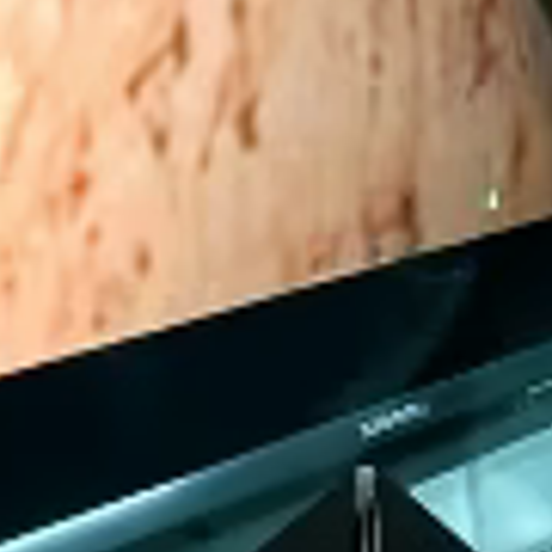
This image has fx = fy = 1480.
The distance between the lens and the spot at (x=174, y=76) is 42 centimeters.
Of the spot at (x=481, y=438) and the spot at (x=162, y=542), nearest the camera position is the spot at (x=162, y=542).
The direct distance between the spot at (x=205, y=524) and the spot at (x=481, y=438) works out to 11 centimeters.
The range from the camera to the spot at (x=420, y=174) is 48 centimeters.
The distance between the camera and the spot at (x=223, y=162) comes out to 43 centimeters.
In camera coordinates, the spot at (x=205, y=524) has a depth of 42 centimeters.
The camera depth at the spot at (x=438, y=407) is 48 centimeters.
